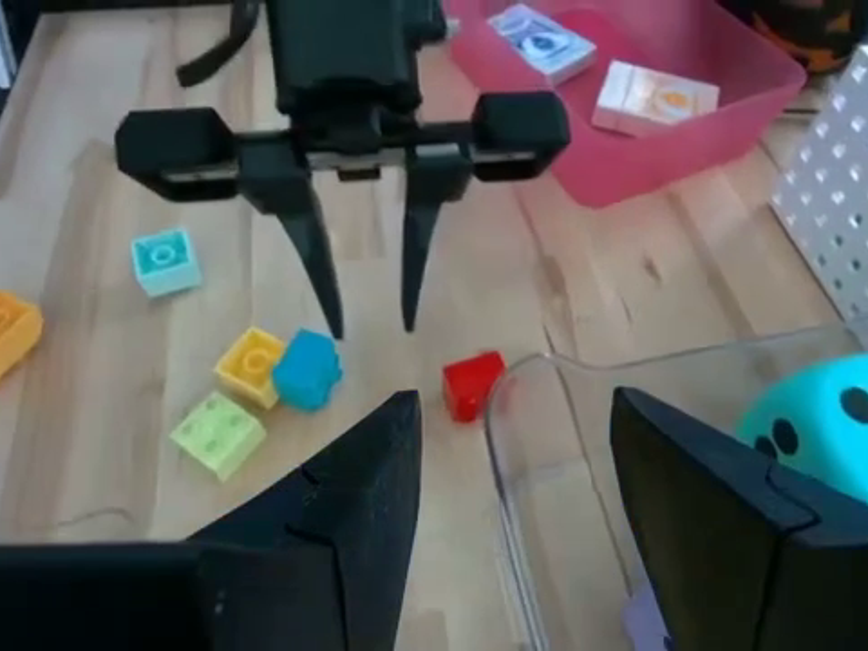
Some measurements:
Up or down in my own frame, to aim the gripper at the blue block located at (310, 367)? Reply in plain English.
In the gripper frame, the vertical direction toward the blue block located at (310, 367) is down.
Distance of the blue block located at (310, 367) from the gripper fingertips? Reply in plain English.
The blue block located at (310, 367) sits 21.7cm from the gripper's fingertips.
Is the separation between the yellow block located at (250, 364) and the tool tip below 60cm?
yep
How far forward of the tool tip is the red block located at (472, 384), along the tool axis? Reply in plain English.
Measured along the approach axis, the fingertips are short of the red block located at (472, 384) by 17.8cm.
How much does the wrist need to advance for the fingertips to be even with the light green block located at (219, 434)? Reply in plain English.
The along-axis distance from the fingertips to the light green block located at (219, 434) works out to 15.8cm.
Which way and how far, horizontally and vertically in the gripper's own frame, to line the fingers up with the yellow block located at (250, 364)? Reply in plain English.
To line the gripper up with the yellow block located at (250, 364) in its own frame, it should move 13.0cm left and 7.6cm down.
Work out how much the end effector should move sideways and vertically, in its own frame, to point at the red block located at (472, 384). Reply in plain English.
In the gripper frame, pointing the fingers straight at the red block located at (472, 384) calls for a shift of 1.1cm left and 8.1cm down.
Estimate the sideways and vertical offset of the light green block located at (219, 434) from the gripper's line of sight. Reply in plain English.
The gripper is lined up with the light green block located at (219, 434) once it moves 13.7cm left and 9.9cm down.
